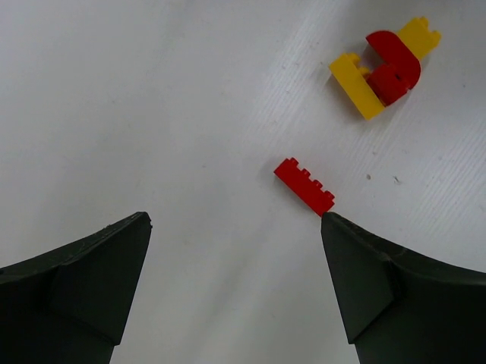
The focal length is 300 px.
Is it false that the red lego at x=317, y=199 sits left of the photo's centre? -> yes
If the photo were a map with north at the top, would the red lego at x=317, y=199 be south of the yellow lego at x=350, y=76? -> yes
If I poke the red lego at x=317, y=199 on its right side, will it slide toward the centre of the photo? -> yes
